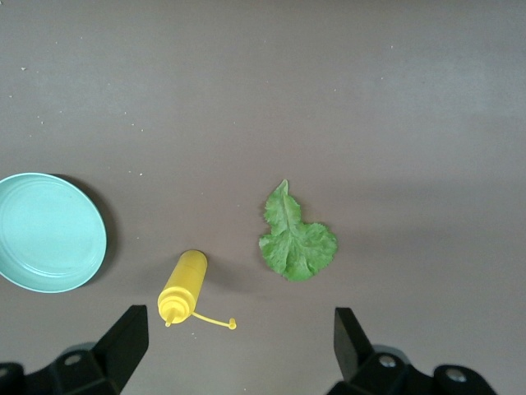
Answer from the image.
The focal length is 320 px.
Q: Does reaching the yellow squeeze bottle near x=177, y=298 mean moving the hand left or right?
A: Left
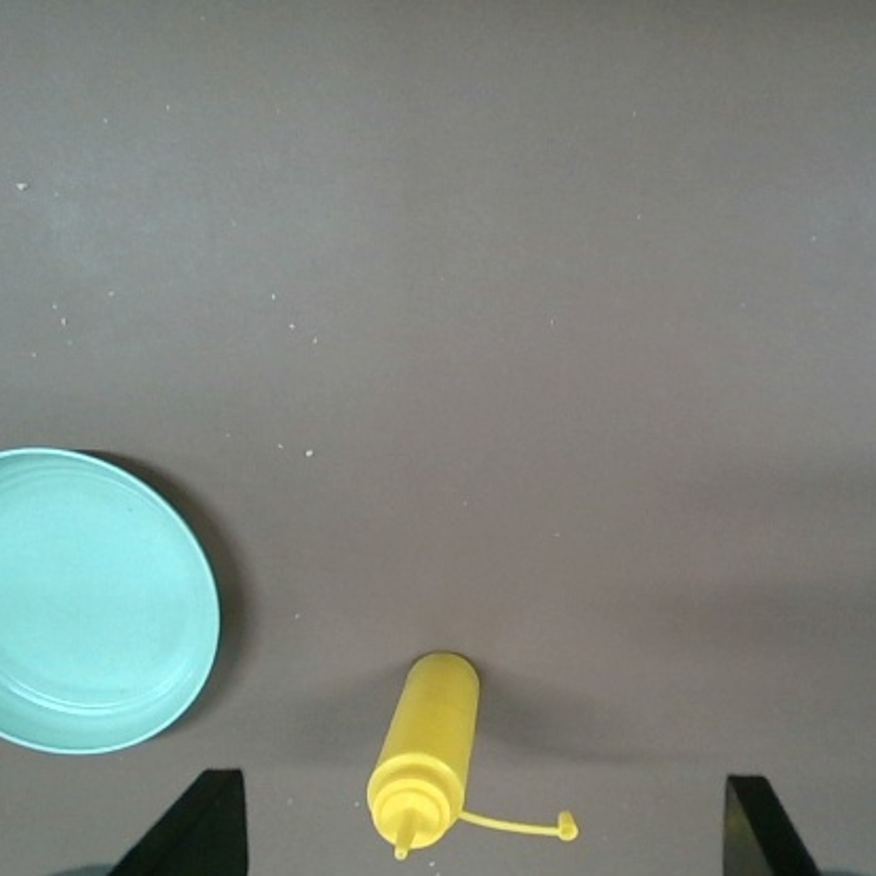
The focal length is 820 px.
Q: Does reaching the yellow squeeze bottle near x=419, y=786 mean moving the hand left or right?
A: Left
